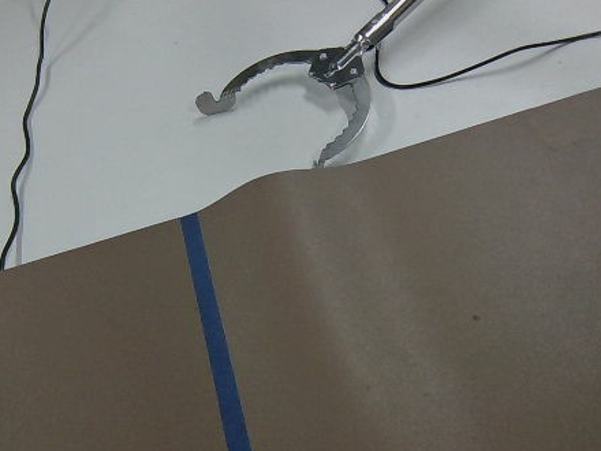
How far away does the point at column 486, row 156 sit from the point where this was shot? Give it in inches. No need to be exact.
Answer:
Looks like 14 in.
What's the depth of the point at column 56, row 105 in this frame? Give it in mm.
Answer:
About 613 mm.
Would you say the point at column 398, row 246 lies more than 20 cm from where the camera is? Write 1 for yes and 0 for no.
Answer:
1
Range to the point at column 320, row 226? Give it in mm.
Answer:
Maybe 342 mm.
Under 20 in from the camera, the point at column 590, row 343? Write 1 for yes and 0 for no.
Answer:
1
